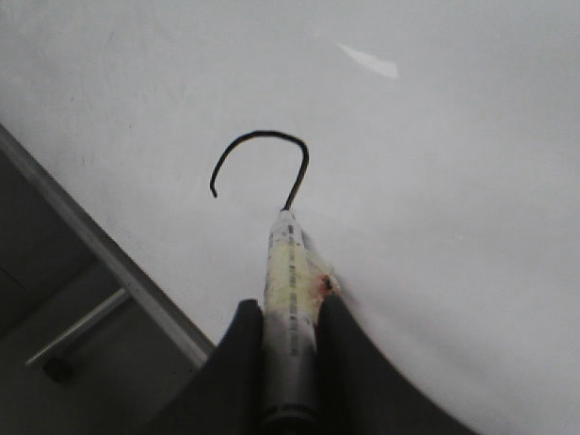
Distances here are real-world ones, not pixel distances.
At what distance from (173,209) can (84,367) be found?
3.802 feet

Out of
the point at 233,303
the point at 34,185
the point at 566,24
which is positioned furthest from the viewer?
the point at 34,185

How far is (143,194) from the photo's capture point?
0.29 metres

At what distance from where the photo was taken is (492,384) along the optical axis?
169 millimetres

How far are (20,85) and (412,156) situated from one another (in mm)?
344

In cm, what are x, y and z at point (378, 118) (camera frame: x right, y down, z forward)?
(3.6, -4.0, 18.4)

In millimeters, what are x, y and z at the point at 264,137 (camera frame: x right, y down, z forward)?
(-13, -39, 222)

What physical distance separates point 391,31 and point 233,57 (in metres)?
0.09

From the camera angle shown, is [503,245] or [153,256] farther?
[153,256]

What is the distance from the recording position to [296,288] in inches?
5.39

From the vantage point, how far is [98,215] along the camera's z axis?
0.33 m

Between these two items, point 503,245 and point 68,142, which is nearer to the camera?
point 503,245

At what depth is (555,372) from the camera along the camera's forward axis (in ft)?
0.51

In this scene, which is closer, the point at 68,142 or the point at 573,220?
the point at 573,220

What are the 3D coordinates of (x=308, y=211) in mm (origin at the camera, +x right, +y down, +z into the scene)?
(8, -3, 211)

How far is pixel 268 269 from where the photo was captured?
0.16m

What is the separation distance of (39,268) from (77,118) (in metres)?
1.05

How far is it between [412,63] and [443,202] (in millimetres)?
54

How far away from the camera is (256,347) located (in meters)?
0.09

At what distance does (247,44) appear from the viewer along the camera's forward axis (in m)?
0.22

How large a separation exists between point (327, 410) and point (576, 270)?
0.10m

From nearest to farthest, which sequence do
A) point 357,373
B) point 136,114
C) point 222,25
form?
point 357,373 → point 222,25 → point 136,114

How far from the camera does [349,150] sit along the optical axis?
194 mm
